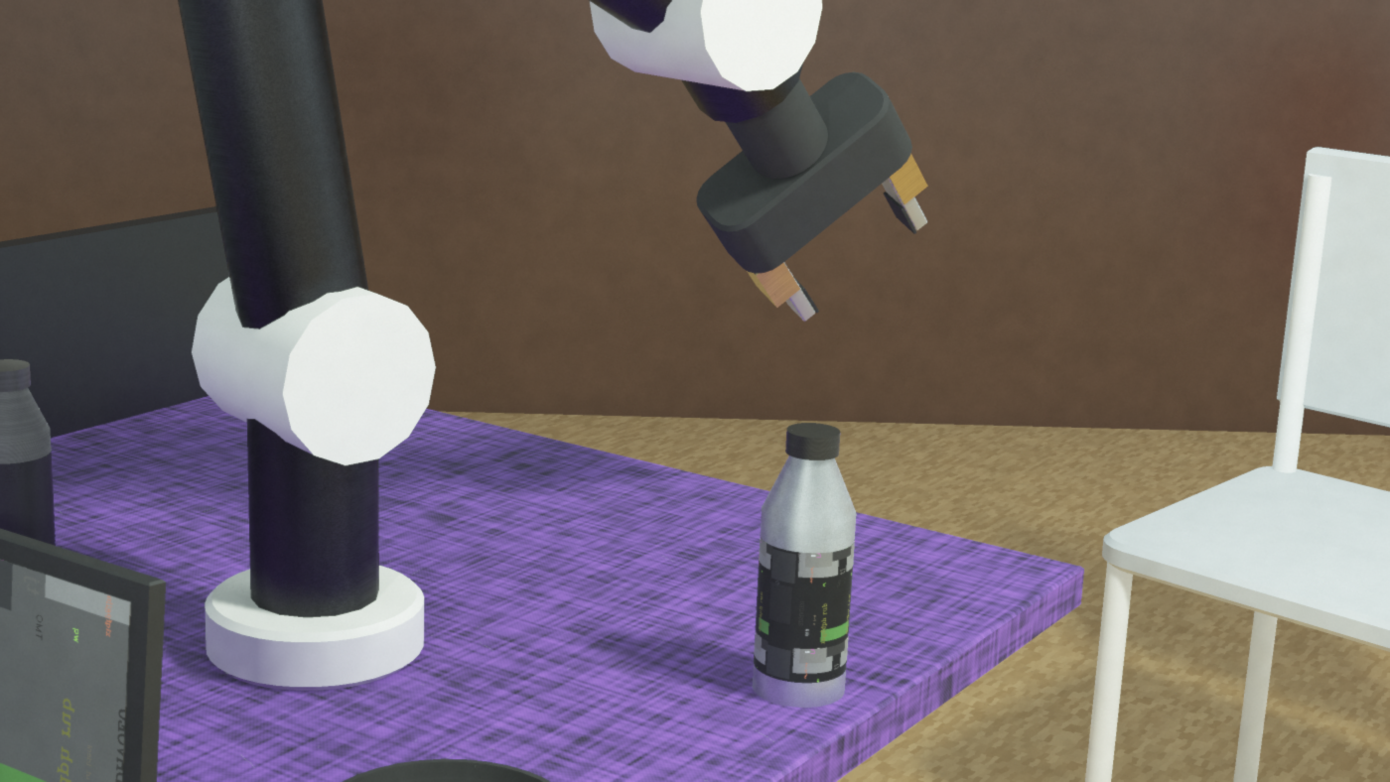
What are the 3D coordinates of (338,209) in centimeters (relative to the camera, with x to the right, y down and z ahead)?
(-19.4, -9.8, 106.5)

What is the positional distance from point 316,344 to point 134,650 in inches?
14.13

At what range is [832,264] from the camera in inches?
160.81

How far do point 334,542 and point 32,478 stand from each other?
0.239 metres

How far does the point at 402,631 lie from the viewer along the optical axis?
1.127m

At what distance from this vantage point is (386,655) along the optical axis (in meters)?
1.119

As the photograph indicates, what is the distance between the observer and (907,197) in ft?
4.456

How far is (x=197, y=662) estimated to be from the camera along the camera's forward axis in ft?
3.731

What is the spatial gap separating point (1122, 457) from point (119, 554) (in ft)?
9.763

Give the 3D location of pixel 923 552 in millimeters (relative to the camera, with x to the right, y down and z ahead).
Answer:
(160, 112, 1369)

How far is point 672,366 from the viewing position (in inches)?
162.47

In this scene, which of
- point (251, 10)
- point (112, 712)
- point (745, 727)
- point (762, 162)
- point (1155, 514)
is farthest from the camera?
point (1155, 514)

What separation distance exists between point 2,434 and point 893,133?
596 mm

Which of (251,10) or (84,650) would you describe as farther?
(251,10)

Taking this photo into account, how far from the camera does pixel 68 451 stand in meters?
1.513

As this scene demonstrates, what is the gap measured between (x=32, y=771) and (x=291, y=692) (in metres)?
0.353

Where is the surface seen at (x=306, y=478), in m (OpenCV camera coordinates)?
(-0.217, 0.049, 1.096)

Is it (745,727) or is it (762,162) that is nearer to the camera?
(745,727)

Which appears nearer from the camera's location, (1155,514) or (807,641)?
(807,641)

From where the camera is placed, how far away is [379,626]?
1.114 meters

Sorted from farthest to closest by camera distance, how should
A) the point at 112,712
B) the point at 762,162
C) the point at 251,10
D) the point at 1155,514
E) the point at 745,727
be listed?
1. the point at 1155,514
2. the point at 762,162
3. the point at 745,727
4. the point at 251,10
5. the point at 112,712

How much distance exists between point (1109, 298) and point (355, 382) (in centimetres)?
324.0

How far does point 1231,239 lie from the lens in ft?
13.488
